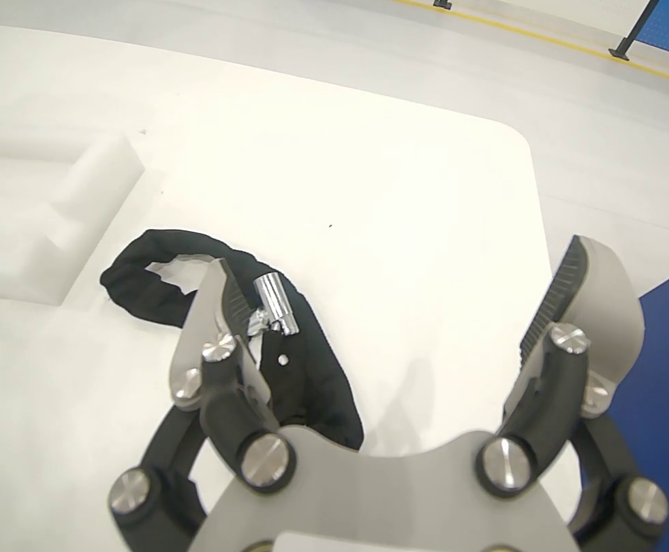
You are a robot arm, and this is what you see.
Input: Given pixel (133, 108) and pixel (115, 470), return the one closer to the camera. Reply in plain English.
Output: Pixel (115, 470).
Input: Quick one: depth of the lock seen at (317, 373)? Reply in plain English.
Output: Approximately 233 mm.
Input: Relative to the camera, is pixel (546, 488) nearer than pixel (336, 78)?
Output: yes
Input: Give me the direct distance from the lock seen at (317, 373) to pixel (133, 108). Reply in plain English.
Output: roughly 405 mm
Input: I'm trying to tell which is farther from the camera, pixel (415, 208) or pixel (563, 85). Reply in plain English.
Output: Pixel (563, 85) sits farther back.
Input: How much distance separates the camera from pixel (278, 458)? Reply in plain English.
Output: Maybe 62 mm.
